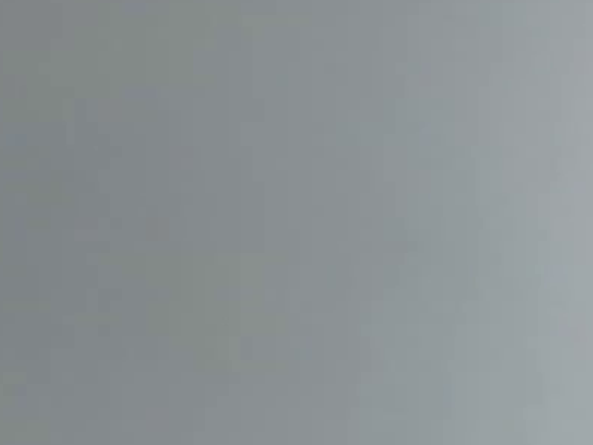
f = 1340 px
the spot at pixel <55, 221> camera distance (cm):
76.5
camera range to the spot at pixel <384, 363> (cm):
80.0
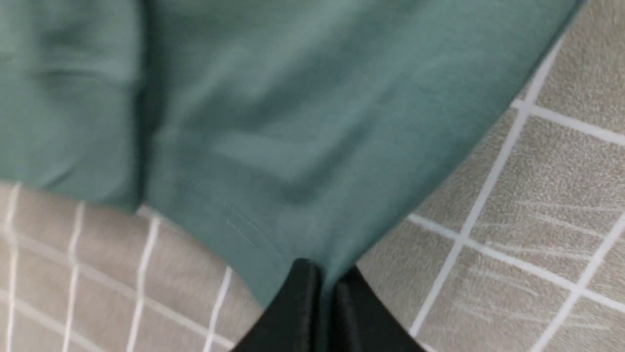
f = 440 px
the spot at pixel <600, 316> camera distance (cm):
14.5
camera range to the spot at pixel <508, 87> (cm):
13.1
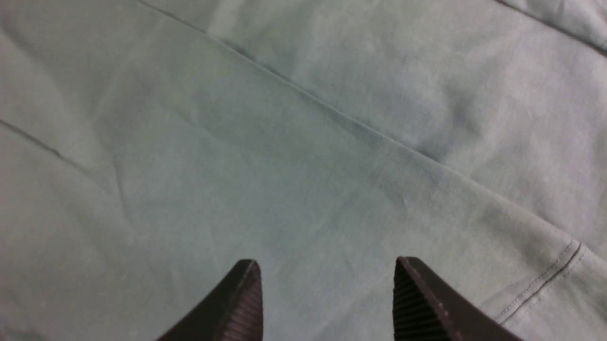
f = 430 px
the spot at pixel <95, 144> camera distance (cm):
23.4
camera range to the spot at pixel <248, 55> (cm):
24.2
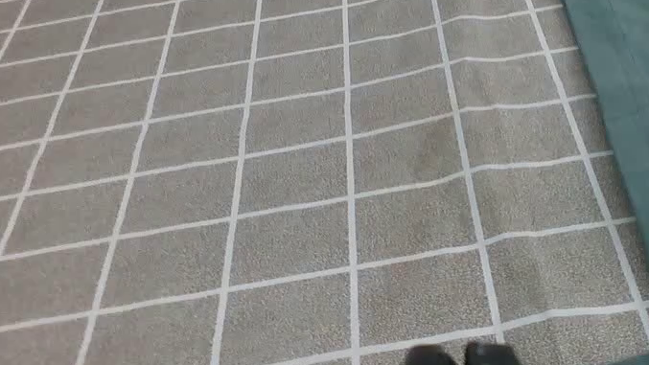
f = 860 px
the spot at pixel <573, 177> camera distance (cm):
32.6
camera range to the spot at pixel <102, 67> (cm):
46.6
